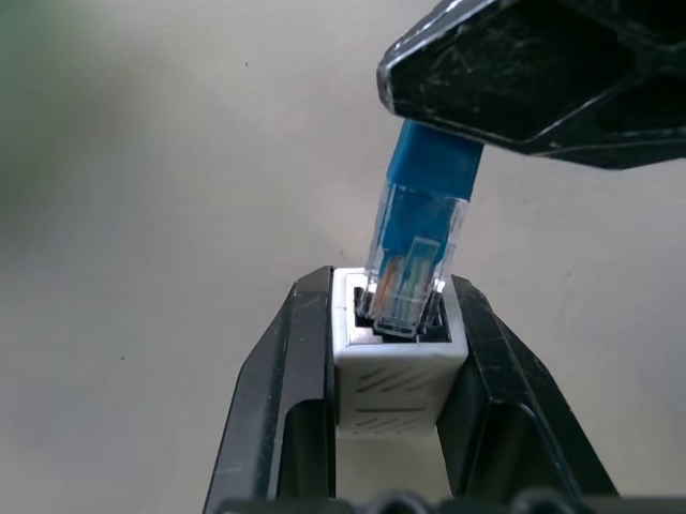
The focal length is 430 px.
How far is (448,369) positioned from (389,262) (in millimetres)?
20

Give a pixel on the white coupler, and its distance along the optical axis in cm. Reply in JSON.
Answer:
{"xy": [397, 364], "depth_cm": 6.7}

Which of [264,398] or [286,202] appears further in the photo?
[286,202]

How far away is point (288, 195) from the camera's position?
4.79 inches

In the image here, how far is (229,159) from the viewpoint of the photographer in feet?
0.40

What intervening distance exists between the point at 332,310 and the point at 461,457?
0.102 ft

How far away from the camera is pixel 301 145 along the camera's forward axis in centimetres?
12.9

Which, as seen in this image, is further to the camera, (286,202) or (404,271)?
(286,202)

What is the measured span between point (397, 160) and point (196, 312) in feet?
0.22

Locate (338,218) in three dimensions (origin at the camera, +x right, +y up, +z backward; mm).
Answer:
(-1, 11, -122)

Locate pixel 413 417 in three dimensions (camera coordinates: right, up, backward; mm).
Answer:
(13, -29, -77)

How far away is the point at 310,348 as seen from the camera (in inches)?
2.61

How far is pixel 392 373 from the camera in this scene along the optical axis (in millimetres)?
68

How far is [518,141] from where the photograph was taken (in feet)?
0.22

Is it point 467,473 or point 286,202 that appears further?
point 286,202

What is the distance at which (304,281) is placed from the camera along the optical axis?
0.08m

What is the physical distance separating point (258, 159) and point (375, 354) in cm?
7.9

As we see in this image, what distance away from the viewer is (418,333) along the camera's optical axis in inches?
2.75
